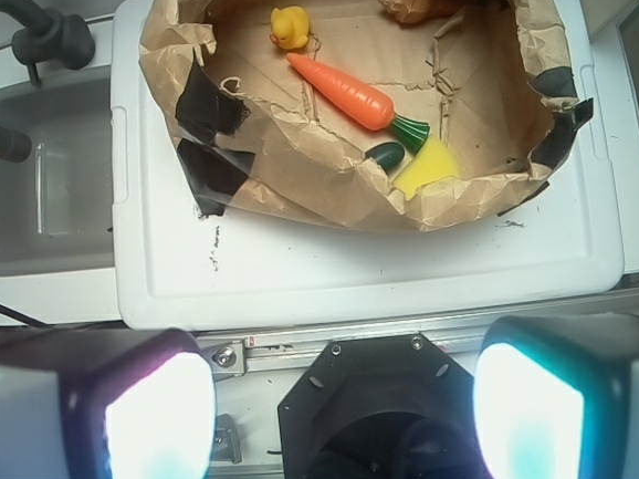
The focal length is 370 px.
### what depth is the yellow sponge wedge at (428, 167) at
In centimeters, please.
The camera is 27.9 centimeters from the yellow sponge wedge at (428, 167).

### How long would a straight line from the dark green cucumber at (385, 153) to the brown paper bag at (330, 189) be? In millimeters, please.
Roughly 90 millimeters in a straight line.

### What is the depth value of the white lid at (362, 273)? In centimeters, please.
The white lid at (362, 273) sits about 28.5 centimeters away.

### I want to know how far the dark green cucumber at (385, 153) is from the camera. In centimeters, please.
About 27.9 centimeters from the camera.

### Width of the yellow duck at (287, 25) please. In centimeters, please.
Approximately 3.1 centimeters.

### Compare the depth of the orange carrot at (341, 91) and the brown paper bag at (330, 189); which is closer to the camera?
Closer: the brown paper bag

